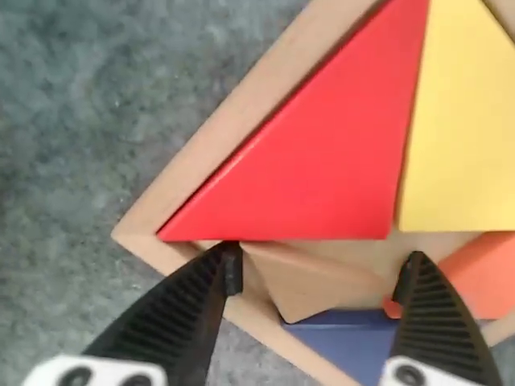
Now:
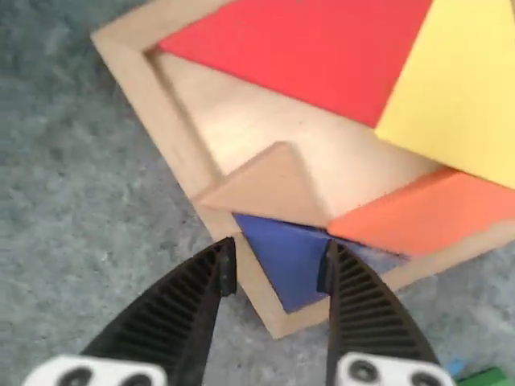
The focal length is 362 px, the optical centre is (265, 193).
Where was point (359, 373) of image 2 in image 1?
on the gripper
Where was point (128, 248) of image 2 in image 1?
hidden
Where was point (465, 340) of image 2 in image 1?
out of view
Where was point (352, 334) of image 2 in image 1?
on the gripper
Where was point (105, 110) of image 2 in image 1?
[112, 280]
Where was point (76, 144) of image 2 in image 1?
[97, 308]
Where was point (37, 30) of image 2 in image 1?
[38, 233]
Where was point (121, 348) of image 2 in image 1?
on the gripper
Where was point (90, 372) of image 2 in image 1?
on the gripper
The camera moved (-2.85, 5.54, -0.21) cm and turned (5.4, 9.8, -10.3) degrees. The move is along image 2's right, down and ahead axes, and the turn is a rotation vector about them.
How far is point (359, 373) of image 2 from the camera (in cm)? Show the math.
In image 1: it moves with the camera, so can't triangulate
Estimated depth ≈ 7.4 cm
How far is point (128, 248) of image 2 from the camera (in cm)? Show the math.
In image 1: hidden, so can't triangulate
Estimated depth ≈ 13.2 cm
